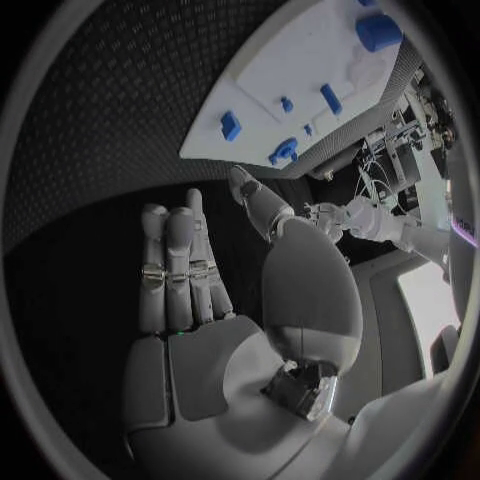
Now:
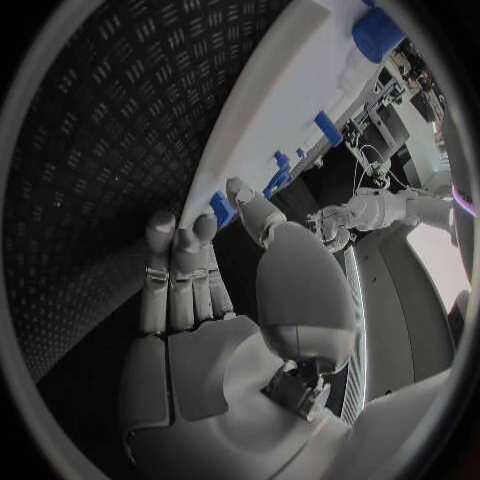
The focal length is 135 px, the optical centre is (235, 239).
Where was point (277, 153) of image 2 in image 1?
[284, 99]
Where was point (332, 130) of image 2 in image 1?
[333, 100]
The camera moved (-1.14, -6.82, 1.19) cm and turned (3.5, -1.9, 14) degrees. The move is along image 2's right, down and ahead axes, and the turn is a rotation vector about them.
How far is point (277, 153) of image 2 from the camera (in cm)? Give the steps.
Match in image 1: (284, 99)
Lens distortion: too large to triangulate
Estimated depth ≈ 11.5 cm
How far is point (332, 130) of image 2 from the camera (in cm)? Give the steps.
Match in image 1: (333, 100)
Lens distortion: too large to triangulate
Estimated depth ≈ 10.2 cm
